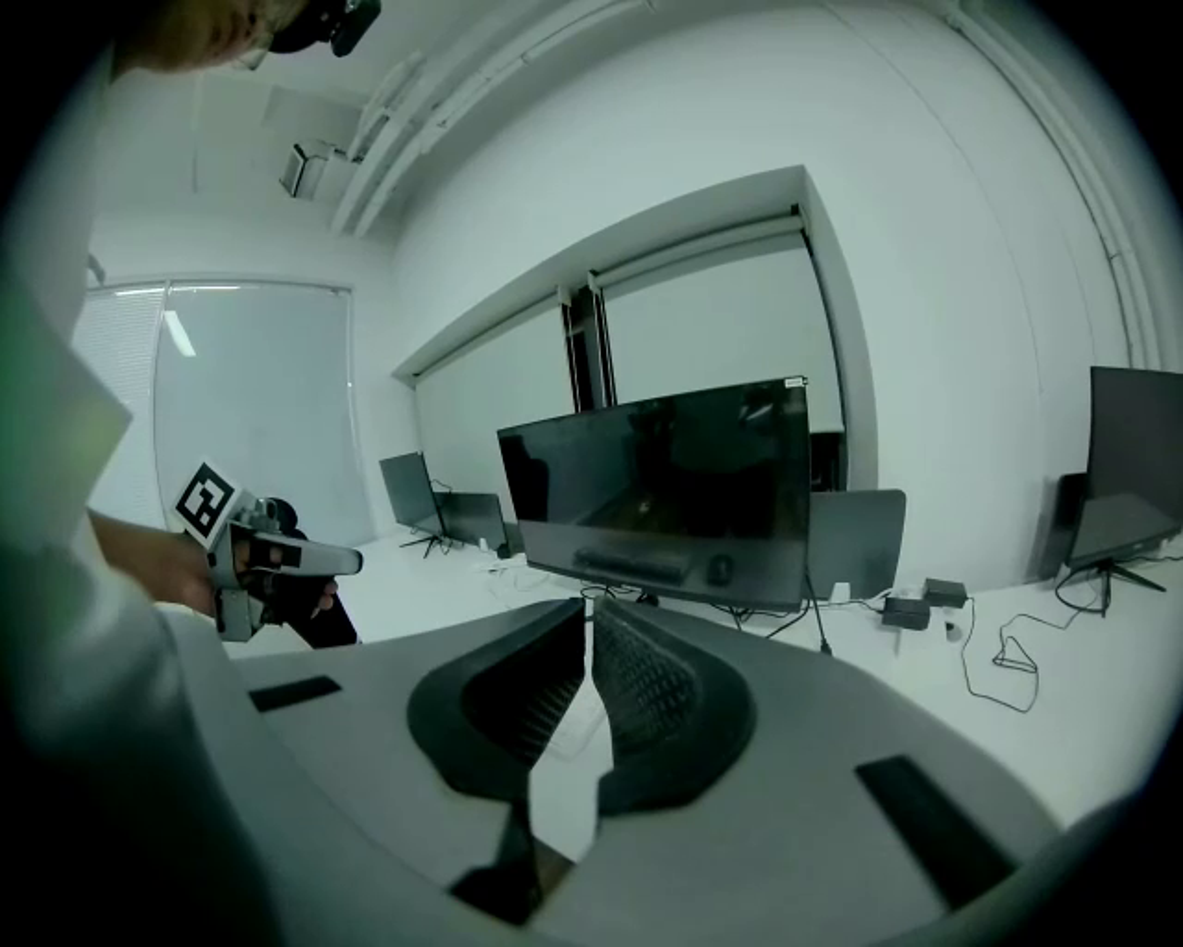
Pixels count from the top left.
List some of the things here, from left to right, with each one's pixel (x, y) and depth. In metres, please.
- black computer monitor: [411, 494], 1.130 m
- black computer monitor: [466, 518], 1.152 m
- white window blind: [514, 374], 1.132 m
- black computer monitor: [705, 496], 0.411 m
- white window blind: [734, 315], 0.705 m

